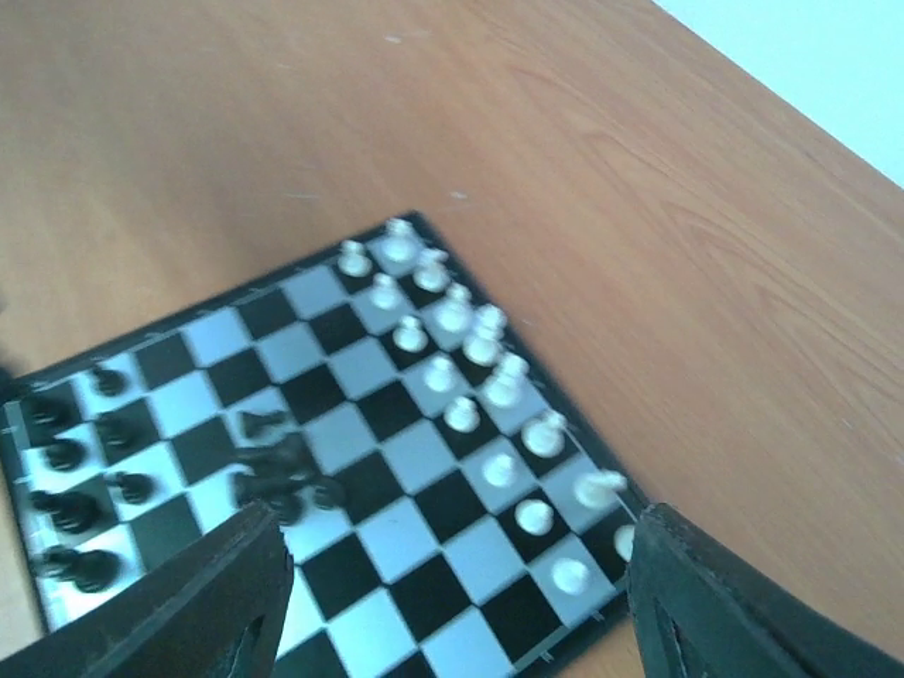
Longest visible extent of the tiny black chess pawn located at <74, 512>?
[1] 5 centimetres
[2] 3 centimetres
[2]
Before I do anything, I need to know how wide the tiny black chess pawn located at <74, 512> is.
2 centimetres
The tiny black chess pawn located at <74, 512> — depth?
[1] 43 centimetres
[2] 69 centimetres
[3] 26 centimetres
[3]
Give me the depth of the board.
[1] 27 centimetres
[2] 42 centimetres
[1]
